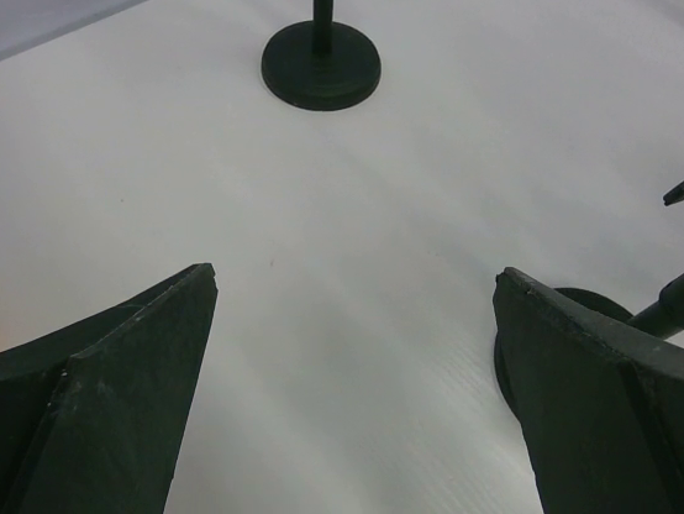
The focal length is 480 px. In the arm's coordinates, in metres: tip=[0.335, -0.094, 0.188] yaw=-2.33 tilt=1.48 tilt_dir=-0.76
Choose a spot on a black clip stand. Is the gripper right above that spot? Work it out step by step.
Black clip stand: at (321, 66)
Where the gripper would land: (343, 413)
Offset right in the image ≈ -0.024 m
Offset up in the image ≈ 0.286 m
Image right, in the arm's axes = (cos(yaw), sin(yaw)) = (cos(-2.33), sin(-2.33)) = (-0.688, -0.725)
Image up, in the arm's axes = (-sin(yaw), cos(yaw)) = (0.725, -0.688)
Move = offset right × image right + offset up × image up = -0.024 × (-0.688, -0.725) + 0.286 × (0.725, -0.688) = (0.224, -0.179) m
Target = tip + move = (0.335, -0.094) + (0.224, -0.179) = (0.559, -0.273) m
Distance to move = √(0.224² + (-0.179)²) = 0.287 m
Lined up (within 0.02 m)? 0.287 ≥ 0.02, so no
